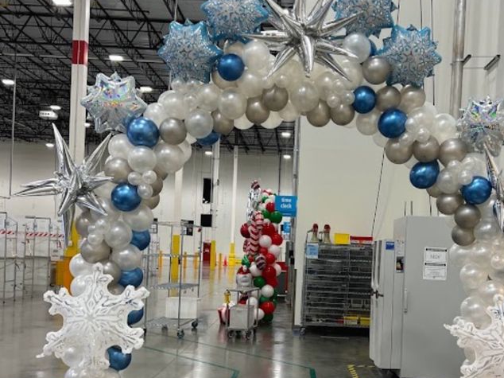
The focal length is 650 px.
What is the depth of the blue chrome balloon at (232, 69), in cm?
478.5
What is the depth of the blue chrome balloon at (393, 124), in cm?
509.4
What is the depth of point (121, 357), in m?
5.074
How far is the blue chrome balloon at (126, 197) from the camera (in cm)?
492.6
